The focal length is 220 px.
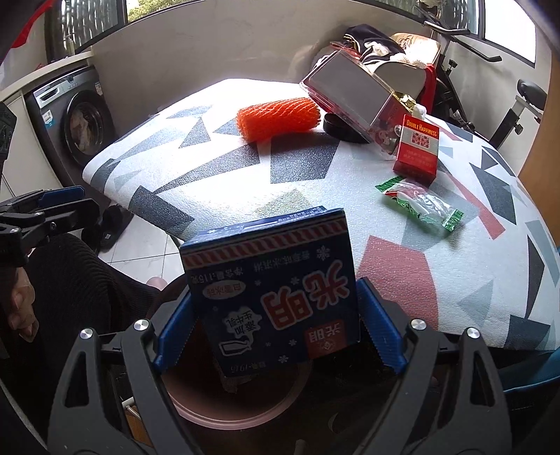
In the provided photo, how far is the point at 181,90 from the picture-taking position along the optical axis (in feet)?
3.295

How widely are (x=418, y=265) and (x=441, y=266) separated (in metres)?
0.026

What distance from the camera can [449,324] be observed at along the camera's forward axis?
118 millimetres

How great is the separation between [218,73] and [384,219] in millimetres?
1267

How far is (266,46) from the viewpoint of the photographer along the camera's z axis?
0.913 meters

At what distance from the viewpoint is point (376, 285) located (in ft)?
0.481

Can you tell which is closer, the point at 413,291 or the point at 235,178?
the point at 413,291

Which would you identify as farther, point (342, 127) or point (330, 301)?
point (342, 127)

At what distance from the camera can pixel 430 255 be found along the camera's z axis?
0.157 meters

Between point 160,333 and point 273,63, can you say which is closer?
point 160,333

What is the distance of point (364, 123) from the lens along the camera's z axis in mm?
244

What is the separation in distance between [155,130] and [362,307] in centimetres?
47.5

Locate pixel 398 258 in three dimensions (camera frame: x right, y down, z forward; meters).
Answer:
(0.098, 0.028, 0.158)

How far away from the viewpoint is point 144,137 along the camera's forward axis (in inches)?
13.92

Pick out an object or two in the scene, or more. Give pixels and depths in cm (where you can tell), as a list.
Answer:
- washing machine (79, 119)
- blue carton (273, 291): 9.7 cm
- orange net sleeve (278, 117)

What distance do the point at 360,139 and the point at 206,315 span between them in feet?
0.971

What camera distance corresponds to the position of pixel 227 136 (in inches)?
12.25

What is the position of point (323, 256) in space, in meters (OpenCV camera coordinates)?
(0.020, 0.015, 0.099)
